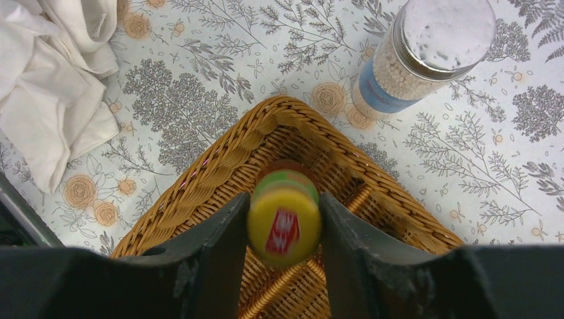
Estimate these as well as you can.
### Of the spot at (317, 266) and the spot at (167, 121), which one is farther from the camera?
The spot at (167, 121).

### Of the spot at (34, 48) and the spot at (33, 214), which one is farther from the camera?
The spot at (33, 214).

### What's the camera's distance to the spot at (88, 49)? Roughly is fine.
12 in.

### What distance separates the spot at (445, 218) from the camera? Roughly is fine.
12 in.

### depth from camera for the spot at (99, 81)
Roughly is fine.
13 in.

